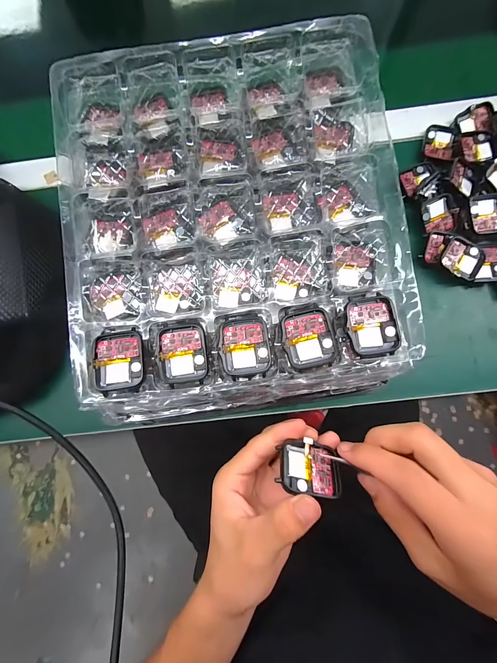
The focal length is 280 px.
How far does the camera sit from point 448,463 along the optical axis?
0.546 feet

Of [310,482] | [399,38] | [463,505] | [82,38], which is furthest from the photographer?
[82,38]

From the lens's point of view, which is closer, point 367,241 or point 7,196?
point 367,241

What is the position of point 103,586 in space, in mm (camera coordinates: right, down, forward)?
(-482, 845, 920)

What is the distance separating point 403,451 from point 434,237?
24.1 cm

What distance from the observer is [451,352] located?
30.0cm

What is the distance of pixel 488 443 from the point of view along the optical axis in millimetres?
987

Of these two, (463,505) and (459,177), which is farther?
(459,177)

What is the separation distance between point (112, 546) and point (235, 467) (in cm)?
107.3

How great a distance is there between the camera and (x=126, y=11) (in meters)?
0.76

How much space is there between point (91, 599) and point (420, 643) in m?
1.15

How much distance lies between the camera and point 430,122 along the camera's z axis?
32.7 cm

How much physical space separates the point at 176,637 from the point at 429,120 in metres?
0.58

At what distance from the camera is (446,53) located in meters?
0.60

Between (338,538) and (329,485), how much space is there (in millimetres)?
131

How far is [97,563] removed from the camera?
3.064 ft

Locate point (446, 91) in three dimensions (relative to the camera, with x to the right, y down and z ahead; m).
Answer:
(0.459, -0.555, 0.641)

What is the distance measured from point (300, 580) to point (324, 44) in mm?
483

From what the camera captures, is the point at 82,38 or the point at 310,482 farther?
the point at 82,38

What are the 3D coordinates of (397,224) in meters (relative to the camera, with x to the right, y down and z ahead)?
(0.114, -0.082, 0.212)

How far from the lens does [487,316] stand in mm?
301

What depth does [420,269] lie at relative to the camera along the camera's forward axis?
30.2cm

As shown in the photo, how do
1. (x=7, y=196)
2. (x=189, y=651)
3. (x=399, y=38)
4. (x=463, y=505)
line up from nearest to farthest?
1. (x=463, y=505)
2. (x=189, y=651)
3. (x=7, y=196)
4. (x=399, y=38)
